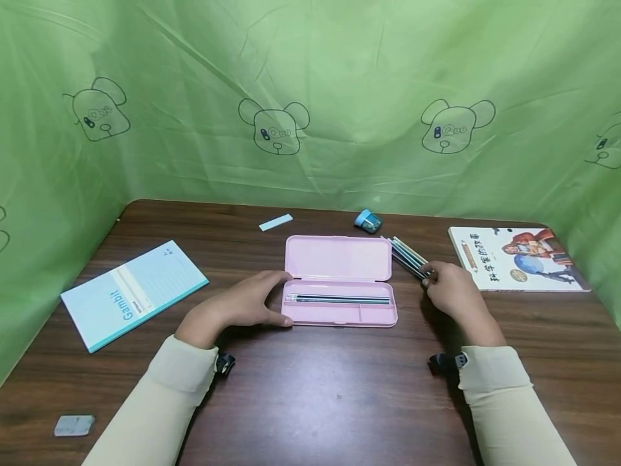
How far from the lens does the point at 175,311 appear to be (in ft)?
1.735

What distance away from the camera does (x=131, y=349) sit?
18.95 inches

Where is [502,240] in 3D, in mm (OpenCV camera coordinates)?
(422, 18, 658)

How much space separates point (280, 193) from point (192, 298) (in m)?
0.296

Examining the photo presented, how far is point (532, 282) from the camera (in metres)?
0.587

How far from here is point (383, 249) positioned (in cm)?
57.3

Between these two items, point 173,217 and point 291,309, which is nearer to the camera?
point 291,309

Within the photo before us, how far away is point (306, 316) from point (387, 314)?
0.464 feet

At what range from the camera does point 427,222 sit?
2.277 feet

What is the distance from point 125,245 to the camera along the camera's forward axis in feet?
2.053

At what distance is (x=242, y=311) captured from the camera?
1.390 feet

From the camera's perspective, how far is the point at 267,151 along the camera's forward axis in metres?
0.576

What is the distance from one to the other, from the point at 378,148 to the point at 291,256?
0.280m

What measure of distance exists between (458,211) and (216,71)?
22.75 inches

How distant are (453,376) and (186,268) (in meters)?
0.505

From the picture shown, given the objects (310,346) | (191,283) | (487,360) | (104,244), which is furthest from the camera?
(104,244)

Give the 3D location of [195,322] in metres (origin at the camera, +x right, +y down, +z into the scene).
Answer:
(-0.151, 0.130, 0.396)

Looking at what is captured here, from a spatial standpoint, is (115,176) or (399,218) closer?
(115,176)

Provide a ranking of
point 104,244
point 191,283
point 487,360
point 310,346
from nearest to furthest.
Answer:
point 487,360 < point 310,346 < point 191,283 < point 104,244

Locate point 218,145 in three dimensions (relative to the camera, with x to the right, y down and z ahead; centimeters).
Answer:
(-17.7, -18.6, 57.8)

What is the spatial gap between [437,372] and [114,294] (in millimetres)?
568

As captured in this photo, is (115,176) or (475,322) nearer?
(475,322)

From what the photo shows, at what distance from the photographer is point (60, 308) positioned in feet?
1.735
